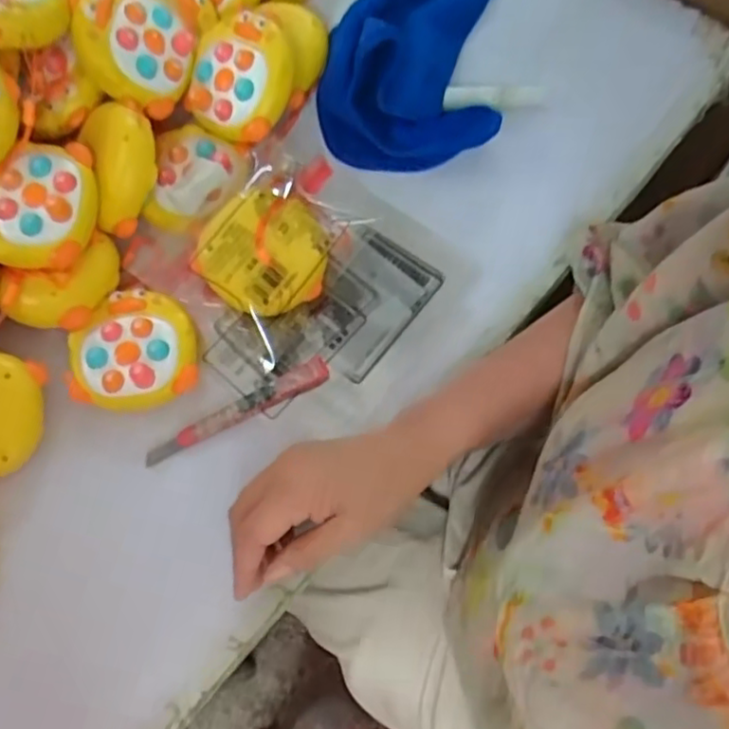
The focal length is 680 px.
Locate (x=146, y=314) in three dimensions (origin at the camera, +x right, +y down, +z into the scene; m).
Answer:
(-0.151, -0.034, 0.460)

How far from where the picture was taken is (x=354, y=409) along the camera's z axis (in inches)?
18.37

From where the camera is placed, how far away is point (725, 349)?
28.4 cm

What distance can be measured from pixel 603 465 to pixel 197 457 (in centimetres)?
26.0

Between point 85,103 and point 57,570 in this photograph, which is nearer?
point 57,570

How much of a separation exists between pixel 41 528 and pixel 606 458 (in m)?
0.347

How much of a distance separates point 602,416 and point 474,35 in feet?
1.193

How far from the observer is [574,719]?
0.276 meters

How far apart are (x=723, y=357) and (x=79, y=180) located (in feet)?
1.295

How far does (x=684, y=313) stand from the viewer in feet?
1.077

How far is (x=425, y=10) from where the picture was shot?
0.550m

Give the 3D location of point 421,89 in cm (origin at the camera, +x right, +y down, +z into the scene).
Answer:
(4.0, -20.2, 51.5)

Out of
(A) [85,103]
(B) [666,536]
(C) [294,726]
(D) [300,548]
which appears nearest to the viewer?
(B) [666,536]

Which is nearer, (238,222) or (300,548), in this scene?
(300,548)

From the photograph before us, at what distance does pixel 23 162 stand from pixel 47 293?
0.088m

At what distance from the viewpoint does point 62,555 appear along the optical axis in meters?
0.426

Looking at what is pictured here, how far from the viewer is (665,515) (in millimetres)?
284

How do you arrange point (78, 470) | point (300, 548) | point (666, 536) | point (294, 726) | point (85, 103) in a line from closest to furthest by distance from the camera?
point (666, 536), point (300, 548), point (78, 470), point (85, 103), point (294, 726)

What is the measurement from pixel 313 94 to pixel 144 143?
0.159 meters

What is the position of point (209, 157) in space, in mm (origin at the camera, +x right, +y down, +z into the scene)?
(-114, -150, 494)

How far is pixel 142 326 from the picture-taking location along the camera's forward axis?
0.452 metres

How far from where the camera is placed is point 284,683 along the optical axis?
1.053 m

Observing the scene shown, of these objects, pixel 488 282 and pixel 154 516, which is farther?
pixel 488 282
